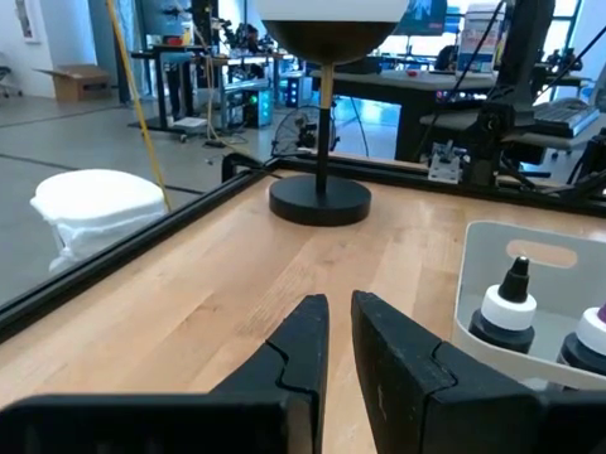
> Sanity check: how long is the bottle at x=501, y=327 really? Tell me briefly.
Roughly 54 millimeters at its longest.
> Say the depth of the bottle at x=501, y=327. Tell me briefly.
Approximately 234 millimeters.
